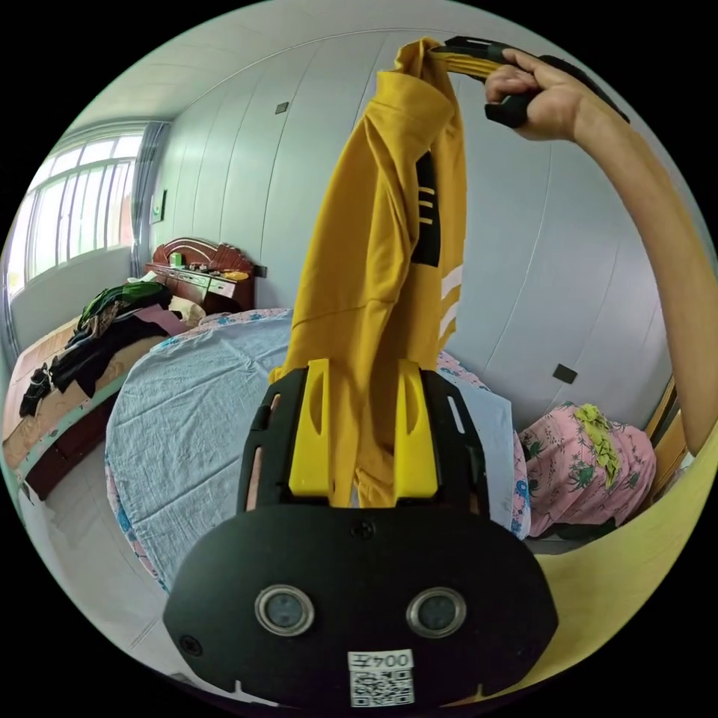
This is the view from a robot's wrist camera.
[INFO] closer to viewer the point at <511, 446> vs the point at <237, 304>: point at <511, 446>
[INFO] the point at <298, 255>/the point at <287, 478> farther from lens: point at <298, 255>
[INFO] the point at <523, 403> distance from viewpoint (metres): 1.25
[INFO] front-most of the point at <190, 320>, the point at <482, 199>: point at <482, 199>
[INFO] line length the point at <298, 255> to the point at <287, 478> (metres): 1.67
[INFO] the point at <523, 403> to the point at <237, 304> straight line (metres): 2.42
